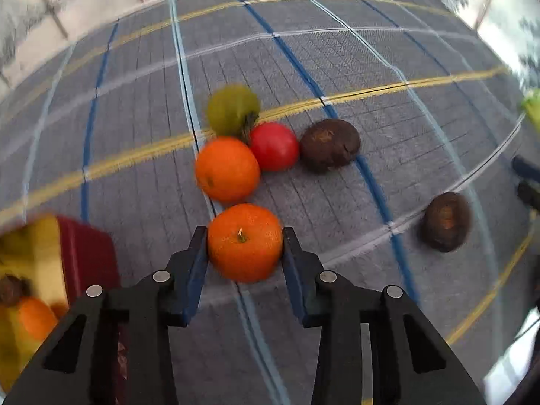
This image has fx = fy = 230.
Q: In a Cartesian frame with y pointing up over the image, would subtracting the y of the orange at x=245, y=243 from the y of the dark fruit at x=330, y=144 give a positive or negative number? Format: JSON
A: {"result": "positive"}
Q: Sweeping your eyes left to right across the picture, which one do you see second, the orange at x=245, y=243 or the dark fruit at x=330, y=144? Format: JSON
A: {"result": "the dark fruit"}
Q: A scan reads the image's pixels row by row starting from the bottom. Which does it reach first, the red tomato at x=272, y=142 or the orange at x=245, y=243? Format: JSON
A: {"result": "the orange"}
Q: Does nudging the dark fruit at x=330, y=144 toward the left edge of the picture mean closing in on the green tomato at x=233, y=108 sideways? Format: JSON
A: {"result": "yes"}
